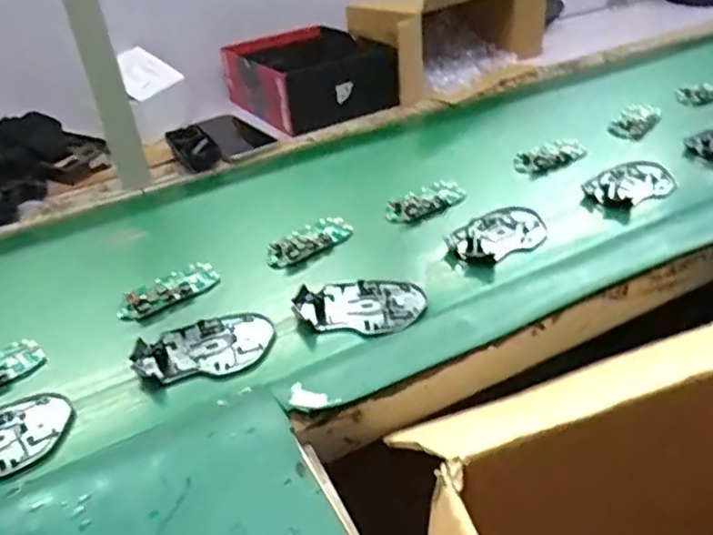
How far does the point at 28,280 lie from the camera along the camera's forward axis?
2.341ft

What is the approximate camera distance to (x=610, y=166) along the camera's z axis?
0.77 m

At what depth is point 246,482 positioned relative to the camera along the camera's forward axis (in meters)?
0.43

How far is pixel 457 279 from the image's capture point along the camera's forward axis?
0.61 m

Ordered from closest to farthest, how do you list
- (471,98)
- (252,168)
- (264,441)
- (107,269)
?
(264,441) < (107,269) < (252,168) < (471,98)

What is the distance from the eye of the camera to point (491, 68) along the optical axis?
1085mm

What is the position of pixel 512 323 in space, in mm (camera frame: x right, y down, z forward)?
(130, 47, 538)

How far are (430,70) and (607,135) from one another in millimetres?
374

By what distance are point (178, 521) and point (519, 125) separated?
0.69 m

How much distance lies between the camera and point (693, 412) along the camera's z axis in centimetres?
40.7

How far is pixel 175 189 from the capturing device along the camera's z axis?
0.82 metres

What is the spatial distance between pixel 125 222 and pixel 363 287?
0.34 m

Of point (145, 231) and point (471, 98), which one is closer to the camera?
point (145, 231)

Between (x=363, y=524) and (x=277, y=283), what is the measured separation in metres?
0.24

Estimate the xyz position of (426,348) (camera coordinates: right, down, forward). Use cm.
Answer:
(5.8, 6.6, 53.2)

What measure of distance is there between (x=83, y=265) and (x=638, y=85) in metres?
0.82

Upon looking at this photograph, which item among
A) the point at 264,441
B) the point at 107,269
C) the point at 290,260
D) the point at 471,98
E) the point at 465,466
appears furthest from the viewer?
the point at 471,98

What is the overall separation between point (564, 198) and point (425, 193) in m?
0.15

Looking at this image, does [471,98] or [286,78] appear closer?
[286,78]

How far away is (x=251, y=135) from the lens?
103.5 cm

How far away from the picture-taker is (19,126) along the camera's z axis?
93.0cm

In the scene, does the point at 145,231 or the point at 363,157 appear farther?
the point at 363,157

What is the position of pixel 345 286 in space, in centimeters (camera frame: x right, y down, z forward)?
(-1.1, 1.8, 61.8)
